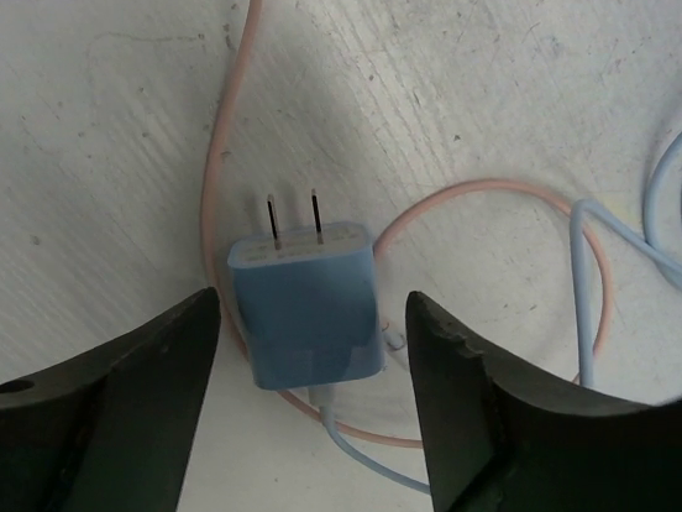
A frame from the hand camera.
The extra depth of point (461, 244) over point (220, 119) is 0.024 meters.
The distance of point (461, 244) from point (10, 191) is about 0.144 meters.
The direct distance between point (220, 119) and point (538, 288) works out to 0.124 meters.
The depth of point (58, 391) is 0.073 meters.
